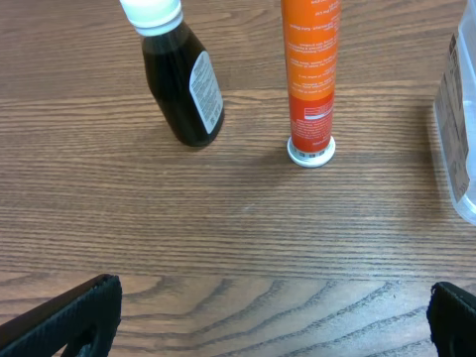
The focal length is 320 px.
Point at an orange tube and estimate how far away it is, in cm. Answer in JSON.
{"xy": [310, 16], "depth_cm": 13.7}
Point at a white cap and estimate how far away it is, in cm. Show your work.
Pixel: (144, 15)
Opposite edges: (126, 14), (179, 14)
Size in pixels = 179 − 126 = 53 px
Actual size ≈ 2.7 cm
Distance = focal length × actual size ÷ size in pixels = 320 × 2.7 ÷ 53 = 16.3 cm
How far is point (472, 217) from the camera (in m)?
0.193
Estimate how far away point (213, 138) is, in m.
0.250
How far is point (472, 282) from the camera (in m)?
0.178
